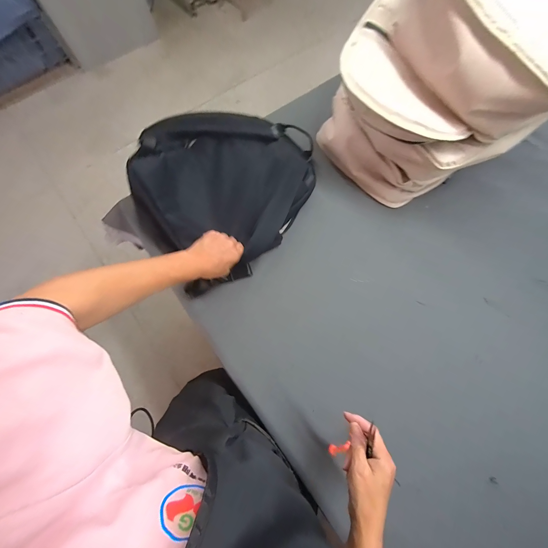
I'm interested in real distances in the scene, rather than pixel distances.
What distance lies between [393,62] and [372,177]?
20.8 centimetres

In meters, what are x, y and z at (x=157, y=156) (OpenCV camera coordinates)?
(-0.245, -0.246, 0.538)

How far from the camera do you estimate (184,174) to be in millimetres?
558

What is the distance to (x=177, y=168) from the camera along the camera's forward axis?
0.56 meters

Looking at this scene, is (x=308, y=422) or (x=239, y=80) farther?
(x=239, y=80)

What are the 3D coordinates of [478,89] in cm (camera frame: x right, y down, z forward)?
(29.2, -26.4, 36.6)

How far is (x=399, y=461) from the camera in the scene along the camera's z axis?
2.192 feet

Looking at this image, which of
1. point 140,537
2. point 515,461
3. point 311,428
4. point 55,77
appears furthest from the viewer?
point 55,77

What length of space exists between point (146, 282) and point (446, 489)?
0.79m

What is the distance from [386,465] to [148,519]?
0.915ft

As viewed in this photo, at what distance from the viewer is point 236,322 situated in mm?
535

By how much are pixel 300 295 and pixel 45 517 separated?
1.477 ft

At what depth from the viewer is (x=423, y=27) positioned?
0.39 meters

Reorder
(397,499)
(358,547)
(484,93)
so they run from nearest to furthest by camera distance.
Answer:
(358,547) → (484,93) → (397,499)

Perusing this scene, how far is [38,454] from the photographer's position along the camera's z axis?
16.3 cm

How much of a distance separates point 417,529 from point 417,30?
99.7 centimetres

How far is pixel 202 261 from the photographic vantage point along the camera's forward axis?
0.42 m

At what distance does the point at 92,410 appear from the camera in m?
0.22

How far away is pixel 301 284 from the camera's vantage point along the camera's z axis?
546 mm

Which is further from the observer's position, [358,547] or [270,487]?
[358,547]

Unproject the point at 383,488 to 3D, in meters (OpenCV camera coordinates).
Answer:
(0.134, 0.261, 0.312)

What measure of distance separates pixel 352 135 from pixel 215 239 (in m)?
0.38

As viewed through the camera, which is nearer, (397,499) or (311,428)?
(311,428)
